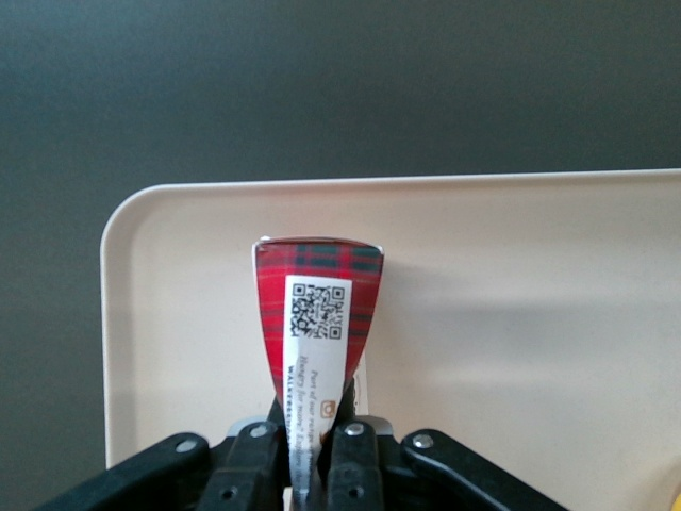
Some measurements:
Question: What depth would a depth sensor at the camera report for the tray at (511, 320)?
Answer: 23.1cm.

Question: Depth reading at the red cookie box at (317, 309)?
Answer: 11.8cm.

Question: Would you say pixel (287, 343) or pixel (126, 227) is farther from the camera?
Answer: Pixel (126, 227).

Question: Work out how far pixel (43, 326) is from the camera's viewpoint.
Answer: 22.0cm.

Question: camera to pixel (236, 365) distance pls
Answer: 22.2cm.

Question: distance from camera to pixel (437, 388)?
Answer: 22.7cm.

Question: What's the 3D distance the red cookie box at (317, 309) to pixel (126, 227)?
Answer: 15.0cm.

